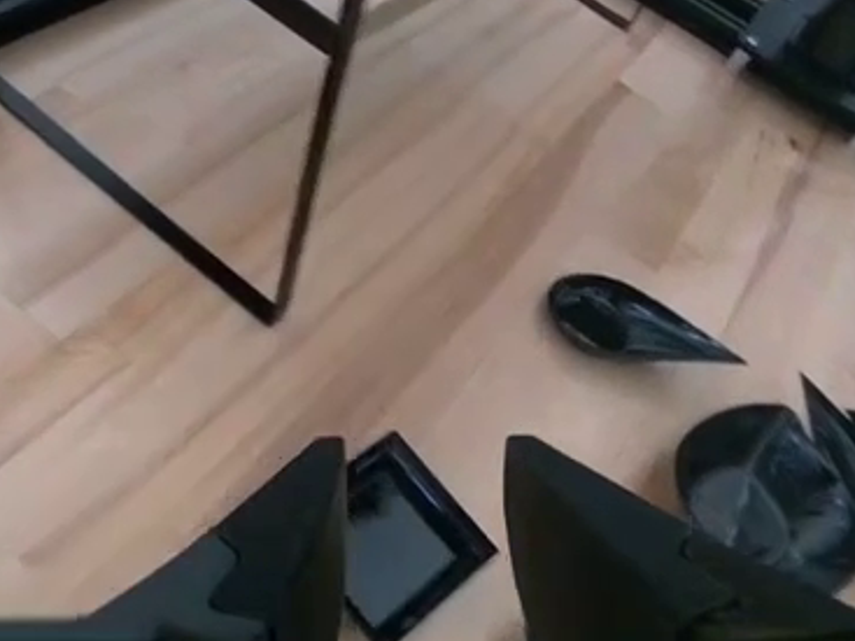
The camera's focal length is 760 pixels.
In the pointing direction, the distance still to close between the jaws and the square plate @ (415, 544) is 148 mm.
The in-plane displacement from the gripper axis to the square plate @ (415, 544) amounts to 10 mm to the right and 114 mm down.
